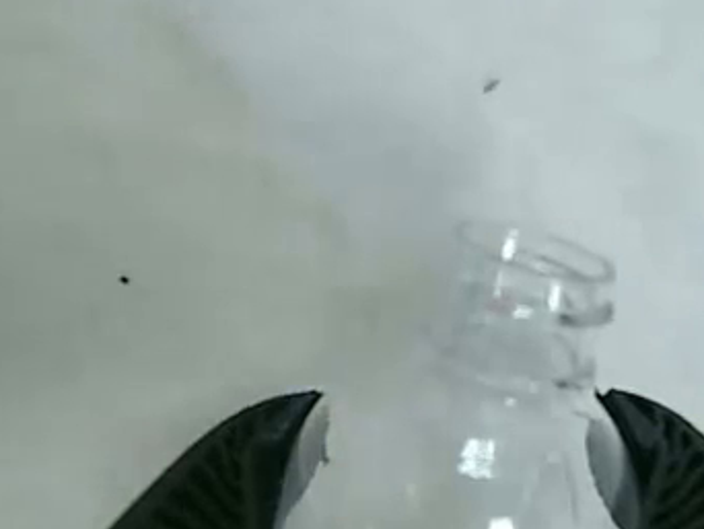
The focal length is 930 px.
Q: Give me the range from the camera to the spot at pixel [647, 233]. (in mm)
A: ~132mm
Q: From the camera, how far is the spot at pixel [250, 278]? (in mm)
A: ~136mm
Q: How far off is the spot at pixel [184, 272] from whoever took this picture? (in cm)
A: ~13.6cm
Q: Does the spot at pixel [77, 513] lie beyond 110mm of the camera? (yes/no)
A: yes
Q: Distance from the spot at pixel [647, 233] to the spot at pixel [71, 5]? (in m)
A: ~0.084m
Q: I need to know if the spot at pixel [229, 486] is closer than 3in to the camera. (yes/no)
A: no
